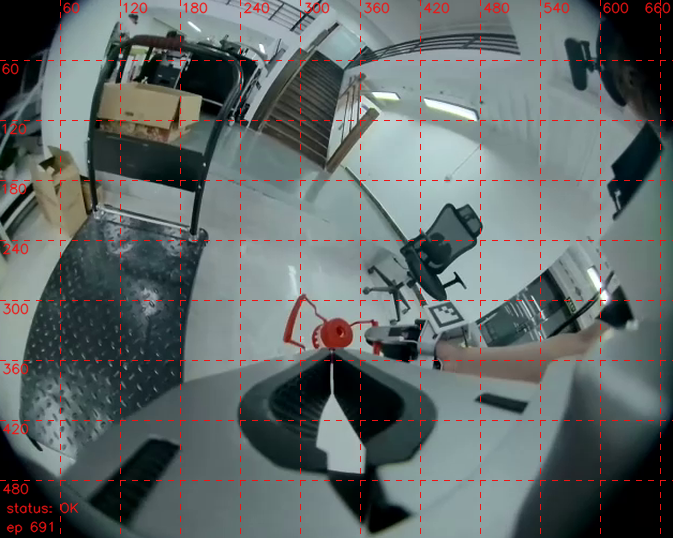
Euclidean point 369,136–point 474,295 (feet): 15.4
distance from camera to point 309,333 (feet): 2.8
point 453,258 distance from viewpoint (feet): 4.7
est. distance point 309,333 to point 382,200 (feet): 10.4
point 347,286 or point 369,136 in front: point 347,286
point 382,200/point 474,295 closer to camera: point 474,295
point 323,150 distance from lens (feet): 8.3
